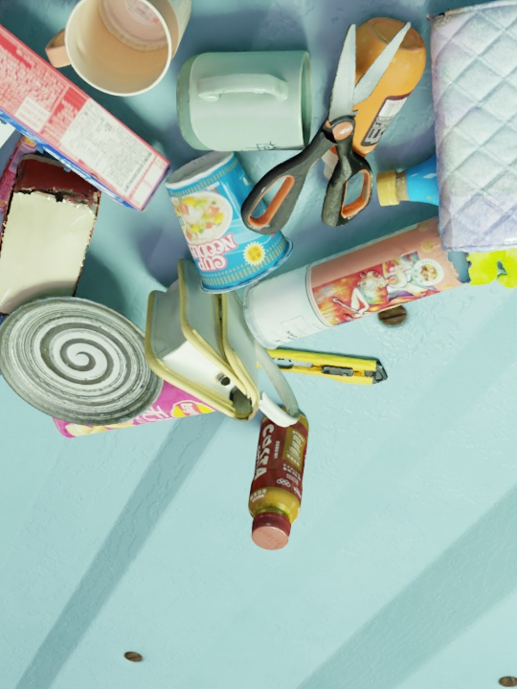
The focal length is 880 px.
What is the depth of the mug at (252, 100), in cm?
73.5
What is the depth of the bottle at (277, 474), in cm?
97.1
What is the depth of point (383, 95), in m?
0.720
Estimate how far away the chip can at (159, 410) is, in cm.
99.2
